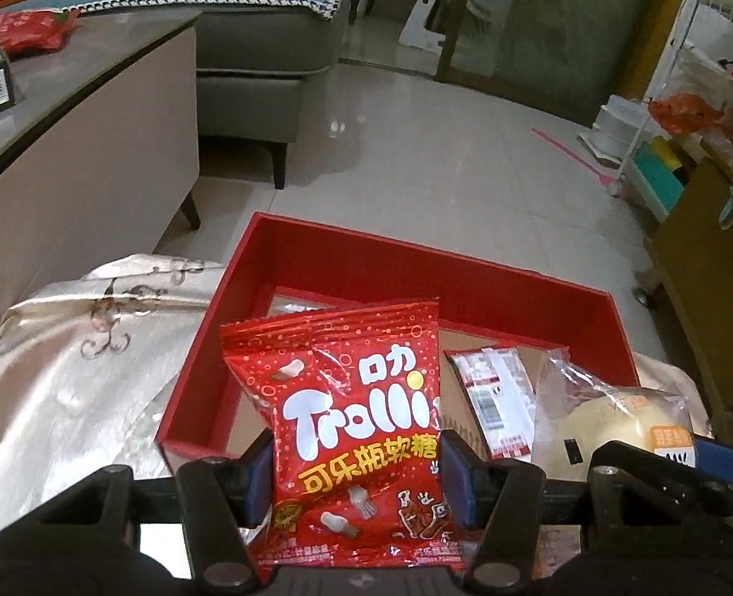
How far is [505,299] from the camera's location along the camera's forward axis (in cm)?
34.9

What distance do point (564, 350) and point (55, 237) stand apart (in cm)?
46.7

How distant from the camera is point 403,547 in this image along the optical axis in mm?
127

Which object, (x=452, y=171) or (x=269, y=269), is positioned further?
(x=452, y=171)

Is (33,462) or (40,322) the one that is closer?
(33,462)

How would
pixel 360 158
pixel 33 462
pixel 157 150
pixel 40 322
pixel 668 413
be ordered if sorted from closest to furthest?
pixel 668 413, pixel 33 462, pixel 40 322, pixel 157 150, pixel 360 158

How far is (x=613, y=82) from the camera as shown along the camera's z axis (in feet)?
5.013

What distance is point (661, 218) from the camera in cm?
94.4

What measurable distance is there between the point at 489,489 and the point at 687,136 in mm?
1140

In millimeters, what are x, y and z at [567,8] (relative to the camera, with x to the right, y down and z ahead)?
(764, -1127, 1380)

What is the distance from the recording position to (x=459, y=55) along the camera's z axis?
160.9 cm

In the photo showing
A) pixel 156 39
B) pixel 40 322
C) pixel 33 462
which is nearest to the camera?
pixel 33 462

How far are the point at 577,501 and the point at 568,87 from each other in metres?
1.920

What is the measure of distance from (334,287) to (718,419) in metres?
0.655

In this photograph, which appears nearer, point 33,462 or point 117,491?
point 117,491

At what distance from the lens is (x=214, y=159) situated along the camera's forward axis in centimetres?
96.0

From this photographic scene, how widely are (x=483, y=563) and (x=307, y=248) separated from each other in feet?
0.956

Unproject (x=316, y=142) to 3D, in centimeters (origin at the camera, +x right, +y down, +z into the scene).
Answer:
(-12.3, -39.3, 110.5)

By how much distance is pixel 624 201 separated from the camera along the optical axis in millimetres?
1244

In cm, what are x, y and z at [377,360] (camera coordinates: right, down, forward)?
(0.4, 2.1, 15.6)

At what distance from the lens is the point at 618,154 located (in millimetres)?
1392

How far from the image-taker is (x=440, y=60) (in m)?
1.601

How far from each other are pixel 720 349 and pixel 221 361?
75.3 cm
